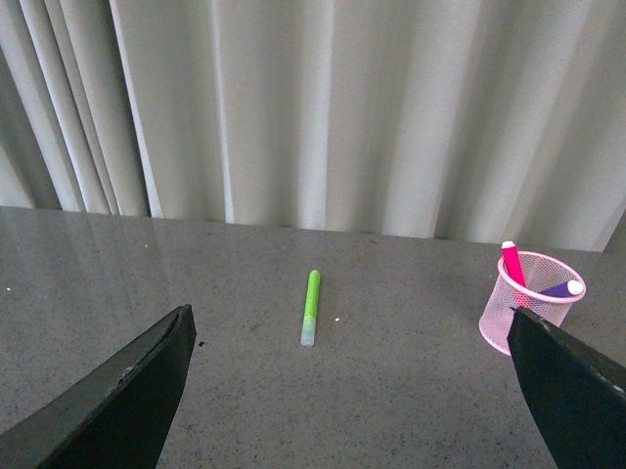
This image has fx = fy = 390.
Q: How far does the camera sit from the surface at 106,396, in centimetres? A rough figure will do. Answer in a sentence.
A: The surface at 106,396 lies at roughly 7 centimetres from the camera.
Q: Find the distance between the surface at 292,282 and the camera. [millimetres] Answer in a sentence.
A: The camera is separated from the surface at 292,282 by 560 millimetres.
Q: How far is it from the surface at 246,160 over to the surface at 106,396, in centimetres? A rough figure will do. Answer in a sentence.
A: The surface at 246,160 and the surface at 106,396 sit about 60 centimetres from each other.
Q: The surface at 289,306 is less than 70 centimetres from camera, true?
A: Yes.
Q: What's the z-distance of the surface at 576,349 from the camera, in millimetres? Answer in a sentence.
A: The surface at 576,349 sits 81 millimetres from the camera.
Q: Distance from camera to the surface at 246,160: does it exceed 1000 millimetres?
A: No.
